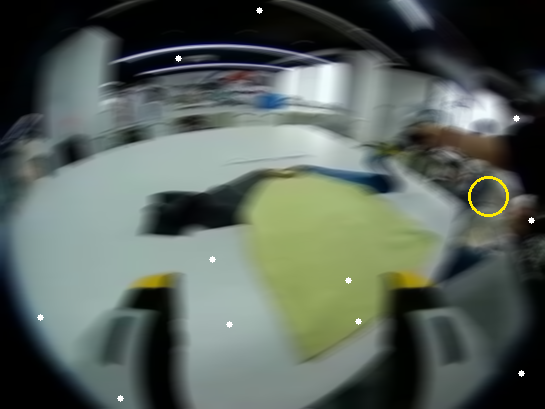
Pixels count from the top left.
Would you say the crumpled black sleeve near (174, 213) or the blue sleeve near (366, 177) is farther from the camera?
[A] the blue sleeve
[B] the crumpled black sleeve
[A] the blue sleeve
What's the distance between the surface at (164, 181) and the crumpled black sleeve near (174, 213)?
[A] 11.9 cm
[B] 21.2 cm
[B] 21.2 cm
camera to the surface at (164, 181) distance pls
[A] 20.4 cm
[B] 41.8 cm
[B] 41.8 cm
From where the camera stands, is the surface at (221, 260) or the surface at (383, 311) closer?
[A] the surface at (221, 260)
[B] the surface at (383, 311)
[B] the surface at (383, 311)
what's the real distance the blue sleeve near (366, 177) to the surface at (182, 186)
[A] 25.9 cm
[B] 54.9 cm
[B] 54.9 cm
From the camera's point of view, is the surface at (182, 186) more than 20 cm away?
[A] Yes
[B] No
[A] Yes
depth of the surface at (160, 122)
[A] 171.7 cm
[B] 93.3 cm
[A] 171.7 cm
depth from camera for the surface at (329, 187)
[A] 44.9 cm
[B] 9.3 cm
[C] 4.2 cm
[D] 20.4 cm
[A] 44.9 cm
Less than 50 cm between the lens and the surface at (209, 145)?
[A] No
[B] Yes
[A] No
